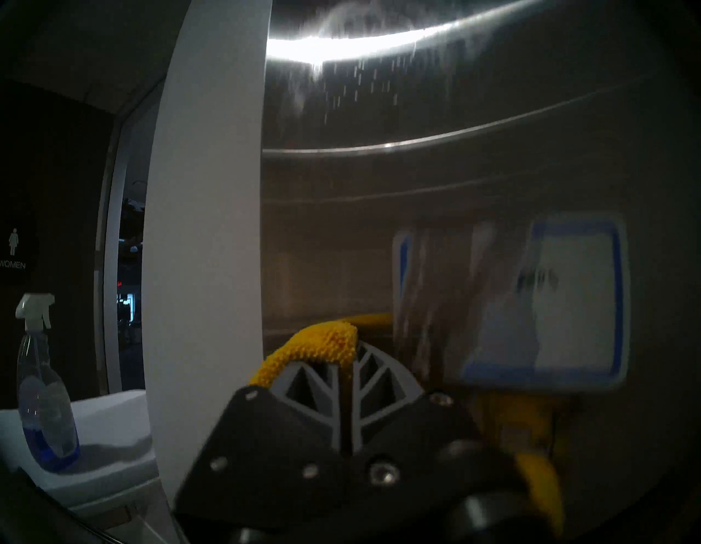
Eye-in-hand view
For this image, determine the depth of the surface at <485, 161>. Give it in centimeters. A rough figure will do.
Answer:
It's about 9 centimeters away.
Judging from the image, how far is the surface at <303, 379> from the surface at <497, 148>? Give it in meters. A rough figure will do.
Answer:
roughly 0.10 meters
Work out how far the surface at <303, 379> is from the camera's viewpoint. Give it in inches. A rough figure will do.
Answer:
It's 3 inches away.
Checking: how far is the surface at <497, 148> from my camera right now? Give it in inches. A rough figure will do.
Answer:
I'd estimate 3 inches.
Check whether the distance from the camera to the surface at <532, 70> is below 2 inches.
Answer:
nope
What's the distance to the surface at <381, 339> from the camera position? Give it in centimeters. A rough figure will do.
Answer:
It's about 11 centimeters away.
